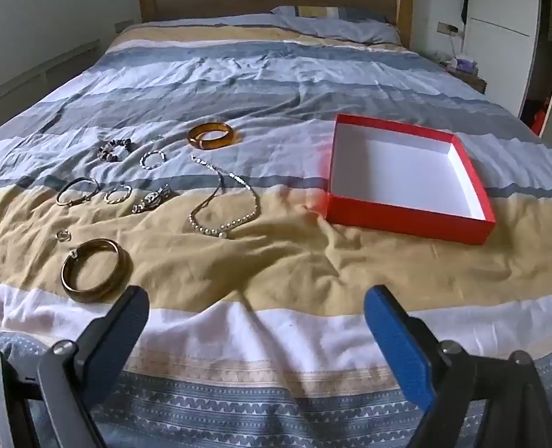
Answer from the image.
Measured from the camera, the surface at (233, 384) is 7 in away.
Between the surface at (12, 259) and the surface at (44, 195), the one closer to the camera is the surface at (12, 259).
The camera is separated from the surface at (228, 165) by 15 in.
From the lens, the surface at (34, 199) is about 13 in away.
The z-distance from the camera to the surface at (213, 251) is 10 in.
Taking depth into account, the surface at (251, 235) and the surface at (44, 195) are 13 in apart.
